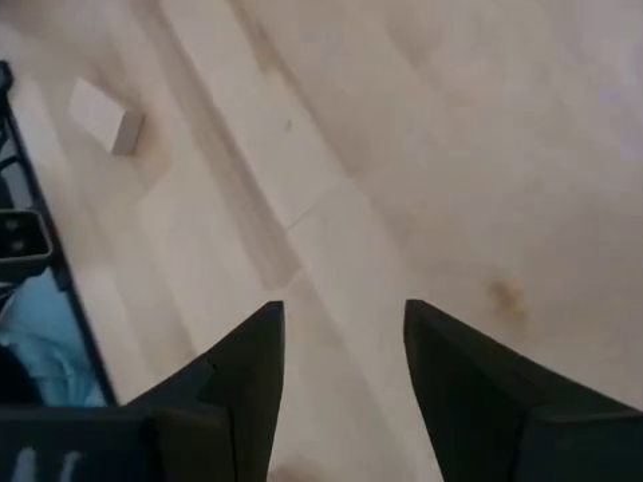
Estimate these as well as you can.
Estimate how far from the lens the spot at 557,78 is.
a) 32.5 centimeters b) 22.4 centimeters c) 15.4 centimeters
c
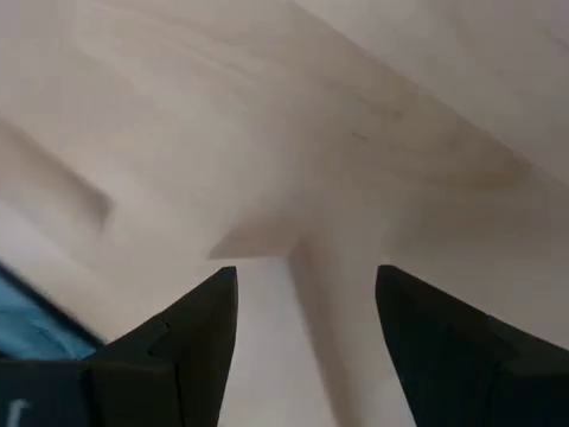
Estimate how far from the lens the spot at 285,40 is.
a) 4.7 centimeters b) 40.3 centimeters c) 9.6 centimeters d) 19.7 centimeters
c
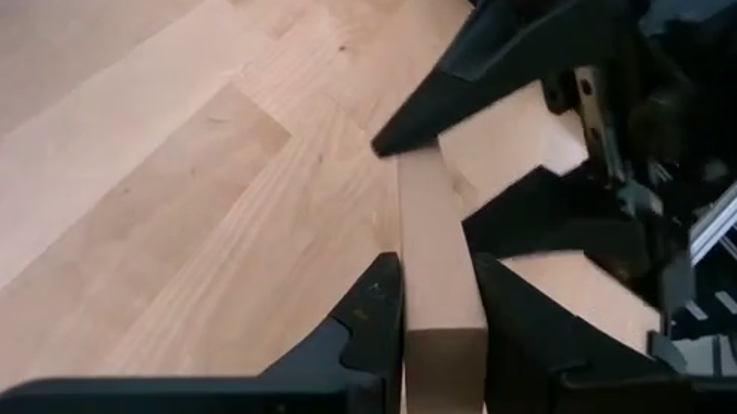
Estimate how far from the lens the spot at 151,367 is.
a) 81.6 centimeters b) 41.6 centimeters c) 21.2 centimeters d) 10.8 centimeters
c
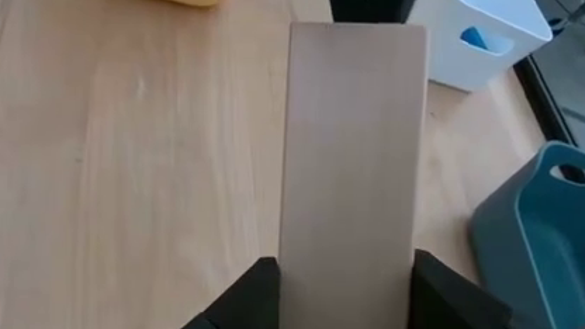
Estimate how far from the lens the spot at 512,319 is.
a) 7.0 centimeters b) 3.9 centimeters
a
